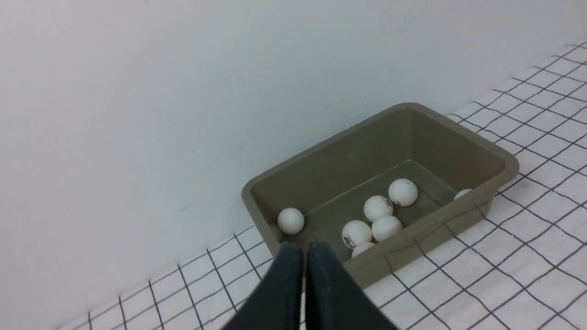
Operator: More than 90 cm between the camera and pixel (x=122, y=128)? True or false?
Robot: false
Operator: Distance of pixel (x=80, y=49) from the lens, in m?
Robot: Depth: 0.420 m.
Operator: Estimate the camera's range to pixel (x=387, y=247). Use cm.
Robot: I'd say 44.7 cm.
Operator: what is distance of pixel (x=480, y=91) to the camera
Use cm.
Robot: It's roughly 72.3 cm from the lens.
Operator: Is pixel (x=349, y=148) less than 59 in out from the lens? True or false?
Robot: true
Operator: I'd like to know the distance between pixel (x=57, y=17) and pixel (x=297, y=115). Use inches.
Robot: I get 12.0 in.
